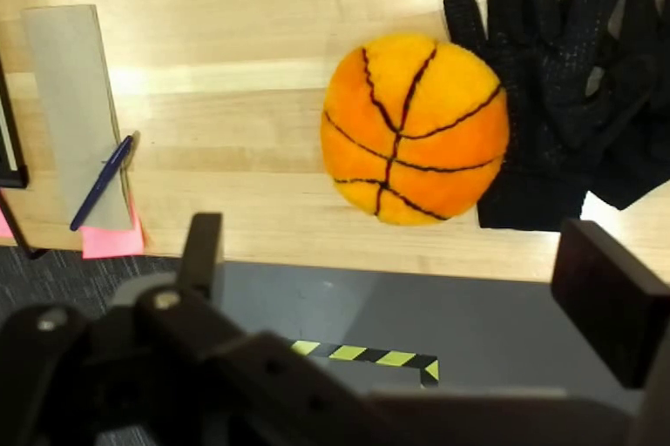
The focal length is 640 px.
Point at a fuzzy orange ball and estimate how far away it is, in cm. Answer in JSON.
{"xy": [416, 129], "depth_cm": 40.8}
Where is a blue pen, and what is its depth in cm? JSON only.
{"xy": [118, 157], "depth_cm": 61.4}
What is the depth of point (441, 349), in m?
1.707
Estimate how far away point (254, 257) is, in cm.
61.8
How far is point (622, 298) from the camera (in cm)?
13.2
